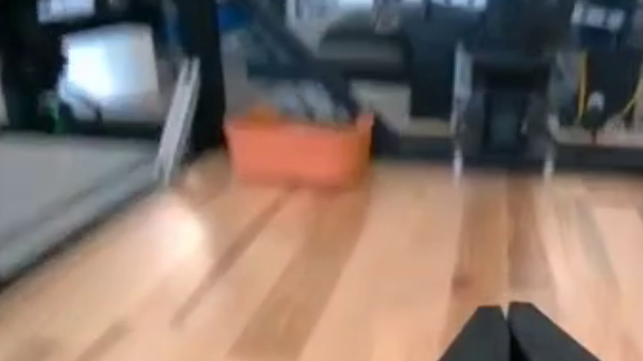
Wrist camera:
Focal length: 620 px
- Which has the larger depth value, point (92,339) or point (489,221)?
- point (489,221)
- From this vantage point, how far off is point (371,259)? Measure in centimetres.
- approximately 51.6cm
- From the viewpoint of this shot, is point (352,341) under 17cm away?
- no
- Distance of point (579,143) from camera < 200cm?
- yes
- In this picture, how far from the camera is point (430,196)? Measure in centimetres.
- approximately 65.0cm
